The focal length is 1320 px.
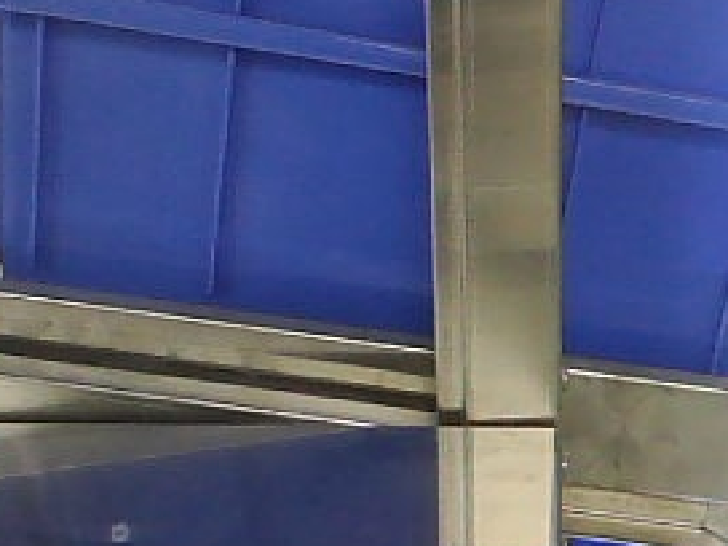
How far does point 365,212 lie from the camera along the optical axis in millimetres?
737

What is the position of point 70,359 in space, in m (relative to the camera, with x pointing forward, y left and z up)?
(0.733, 0.156, -0.047)

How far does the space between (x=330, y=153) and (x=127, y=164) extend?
113mm

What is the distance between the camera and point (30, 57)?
2.419 feet

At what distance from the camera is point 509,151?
0.621 m

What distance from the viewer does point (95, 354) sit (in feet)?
2.404

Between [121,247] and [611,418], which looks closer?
[611,418]

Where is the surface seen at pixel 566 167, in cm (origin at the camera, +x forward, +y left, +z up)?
(71.6, -11.0, 5.8)

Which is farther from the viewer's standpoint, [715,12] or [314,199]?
[314,199]

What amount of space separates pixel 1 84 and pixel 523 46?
0.302 metres

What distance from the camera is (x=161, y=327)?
72.4cm

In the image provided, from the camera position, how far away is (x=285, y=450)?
0.633 m

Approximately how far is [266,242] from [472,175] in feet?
0.542

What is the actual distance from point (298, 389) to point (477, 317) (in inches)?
4.68

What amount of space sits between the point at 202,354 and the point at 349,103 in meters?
0.157

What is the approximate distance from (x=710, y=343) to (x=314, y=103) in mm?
260

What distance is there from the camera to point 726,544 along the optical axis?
74.6cm

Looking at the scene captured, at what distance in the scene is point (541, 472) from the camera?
1.953 ft

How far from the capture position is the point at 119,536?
557 mm

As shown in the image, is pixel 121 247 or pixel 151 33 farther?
pixel 121 247

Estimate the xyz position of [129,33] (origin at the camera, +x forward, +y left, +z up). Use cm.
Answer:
(72.5, 12.2, 12.6)
